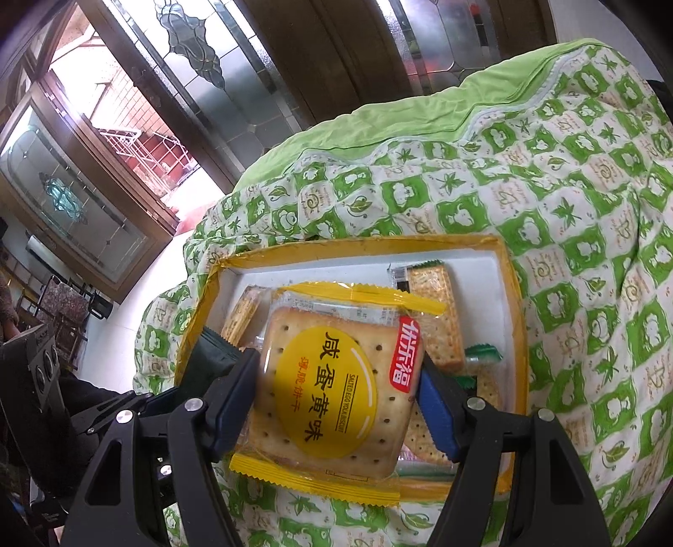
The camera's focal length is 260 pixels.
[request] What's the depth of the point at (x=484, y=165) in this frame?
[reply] It's roughly 247 mm from the lens.
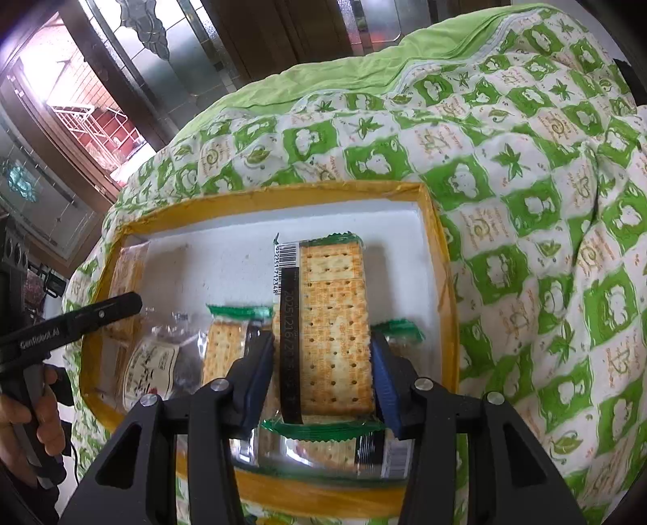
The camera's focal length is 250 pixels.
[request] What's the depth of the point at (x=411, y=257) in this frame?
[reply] It's roughly 156 mm from the lens.
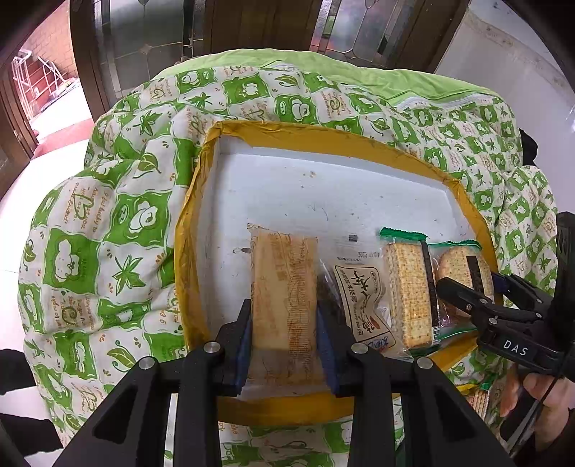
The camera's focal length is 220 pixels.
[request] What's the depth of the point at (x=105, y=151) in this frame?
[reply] It's roughly 146 mm from the lens.
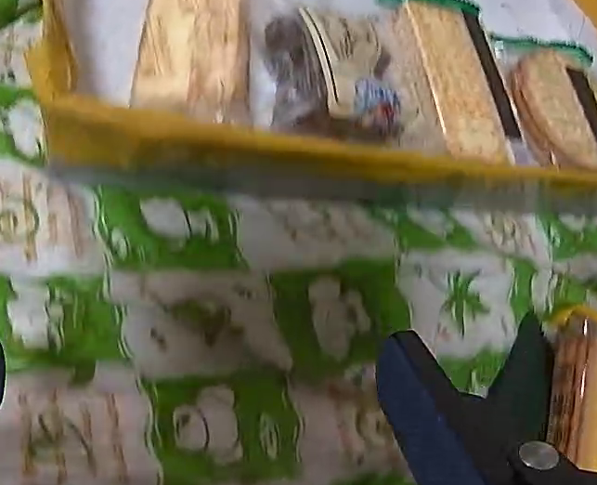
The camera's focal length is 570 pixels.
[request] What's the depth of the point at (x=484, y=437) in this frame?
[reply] It's roughly 84 mm from the lens.
